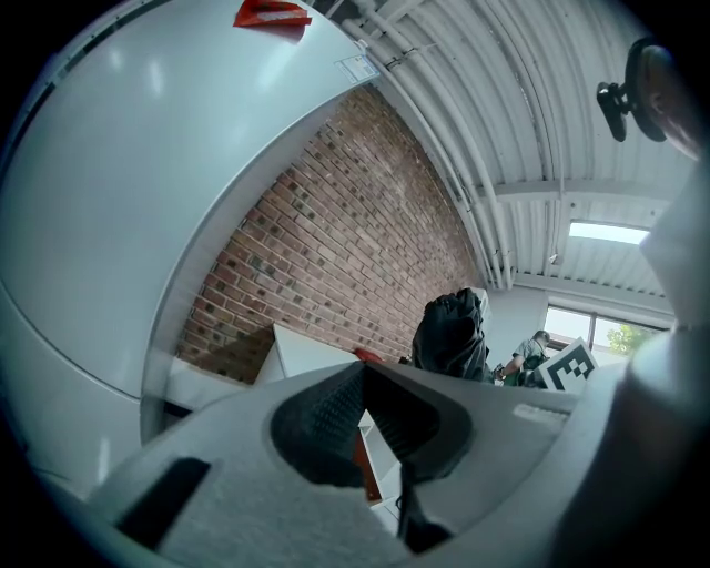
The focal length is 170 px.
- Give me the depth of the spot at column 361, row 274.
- Around 42.7 inches.
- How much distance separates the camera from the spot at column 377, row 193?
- Around 41.9 inches.
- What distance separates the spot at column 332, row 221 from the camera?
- Around 36.0 inches.
